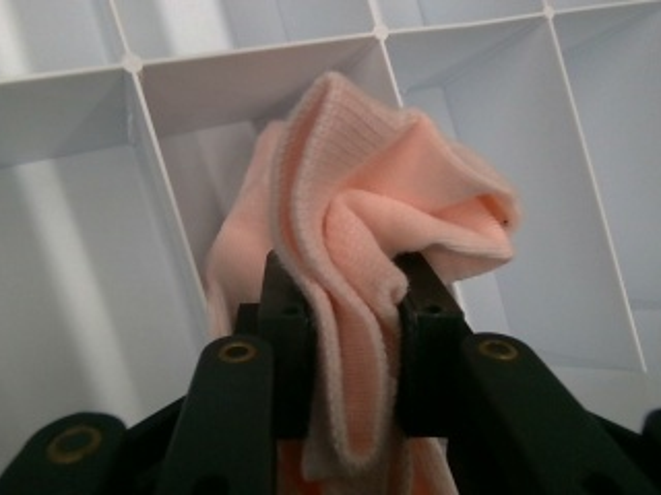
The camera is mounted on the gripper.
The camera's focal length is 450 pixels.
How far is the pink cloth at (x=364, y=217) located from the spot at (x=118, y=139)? 3.2 inches.
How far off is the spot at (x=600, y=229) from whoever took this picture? 5.5 inches.
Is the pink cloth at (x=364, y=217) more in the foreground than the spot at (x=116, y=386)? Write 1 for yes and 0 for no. 1
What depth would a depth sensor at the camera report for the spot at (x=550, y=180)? 5.8 inches.
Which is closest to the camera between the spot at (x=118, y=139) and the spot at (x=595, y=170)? The spot at (x=118, y=139).
